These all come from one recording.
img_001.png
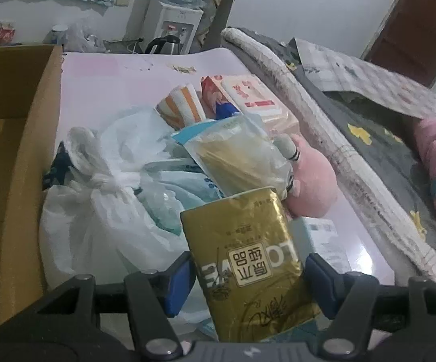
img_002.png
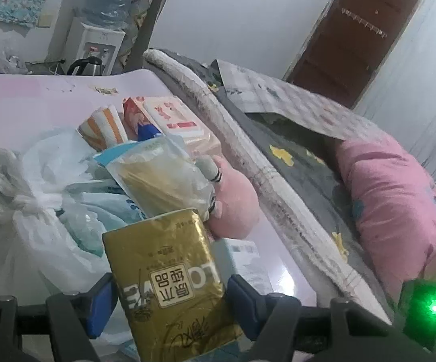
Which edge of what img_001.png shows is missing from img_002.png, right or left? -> left
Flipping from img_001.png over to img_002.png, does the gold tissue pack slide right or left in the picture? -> left
